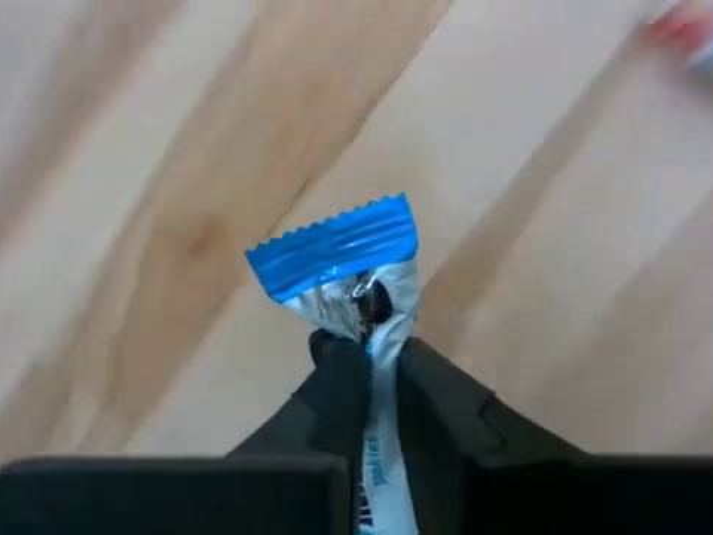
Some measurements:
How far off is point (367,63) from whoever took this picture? I'd estimate 136 millimetres.
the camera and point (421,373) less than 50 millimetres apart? No.
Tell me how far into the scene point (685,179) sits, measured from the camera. It's 139 millimetres away.
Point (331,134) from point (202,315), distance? ~69 millimetres
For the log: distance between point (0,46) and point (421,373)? roughly 153 millimetres
